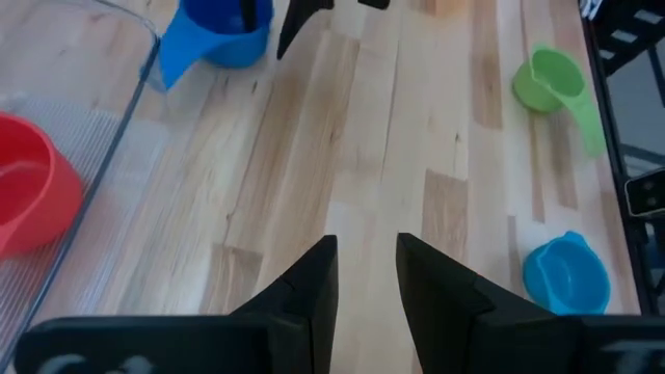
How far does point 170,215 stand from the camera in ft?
0.87

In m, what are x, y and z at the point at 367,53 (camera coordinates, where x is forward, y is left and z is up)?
(0.380, -0.036, 0.155)

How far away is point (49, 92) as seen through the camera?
0.926 feet

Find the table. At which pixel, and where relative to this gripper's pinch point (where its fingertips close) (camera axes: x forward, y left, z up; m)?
(366, 259), offset (0.179, -0.016, -0.040)

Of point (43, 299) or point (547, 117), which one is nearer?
point (43, 299)

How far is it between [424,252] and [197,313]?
212 millimetres

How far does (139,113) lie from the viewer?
293mm

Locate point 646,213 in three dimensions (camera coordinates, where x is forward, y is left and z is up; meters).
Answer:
(0.344, -0.322, -0.024)

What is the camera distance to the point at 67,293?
0.758 feet

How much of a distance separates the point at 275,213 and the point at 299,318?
234 millimetres

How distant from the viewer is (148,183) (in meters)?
0.27

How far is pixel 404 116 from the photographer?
357 mm

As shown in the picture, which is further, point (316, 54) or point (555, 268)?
point (316, 54)

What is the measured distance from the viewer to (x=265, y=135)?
1.023 feet

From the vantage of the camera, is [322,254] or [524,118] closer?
[322,254]

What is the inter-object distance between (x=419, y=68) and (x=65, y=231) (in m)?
0.37

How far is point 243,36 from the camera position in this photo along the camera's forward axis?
0.972 ft

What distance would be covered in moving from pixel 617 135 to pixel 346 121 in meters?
0.35
